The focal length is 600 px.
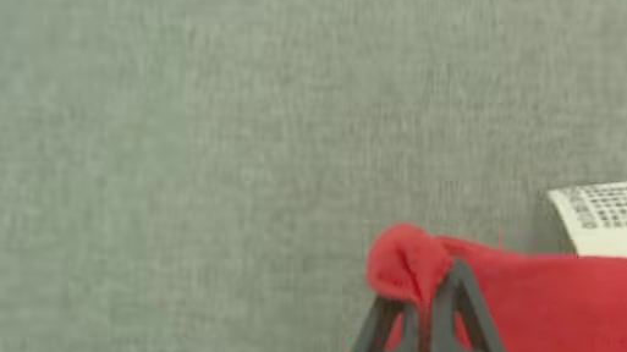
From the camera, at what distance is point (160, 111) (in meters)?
0.165

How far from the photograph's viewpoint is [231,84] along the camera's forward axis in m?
0.163

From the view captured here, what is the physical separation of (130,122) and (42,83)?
0.032 m

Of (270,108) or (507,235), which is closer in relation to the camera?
(507,235)

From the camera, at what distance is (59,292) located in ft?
0.496

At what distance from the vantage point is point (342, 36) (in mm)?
162

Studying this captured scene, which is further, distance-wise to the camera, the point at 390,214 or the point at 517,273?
the point at 390,214

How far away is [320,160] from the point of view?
14.8cm

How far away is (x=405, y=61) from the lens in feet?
0.507

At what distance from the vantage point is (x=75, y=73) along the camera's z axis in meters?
0.177

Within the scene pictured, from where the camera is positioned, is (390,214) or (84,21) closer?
(390,214)

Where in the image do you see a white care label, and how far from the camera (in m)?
[625,221], 0.117 m

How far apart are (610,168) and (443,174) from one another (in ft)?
0.129

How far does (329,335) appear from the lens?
0.131 m

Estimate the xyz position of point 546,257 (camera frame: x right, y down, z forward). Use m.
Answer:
(0.047, 0.017, 0.117)

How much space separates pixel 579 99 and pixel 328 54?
0.214 ft

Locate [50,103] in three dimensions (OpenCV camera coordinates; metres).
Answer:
(-0.069, -0.019, 0.175)

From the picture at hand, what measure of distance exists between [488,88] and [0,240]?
0.127 m
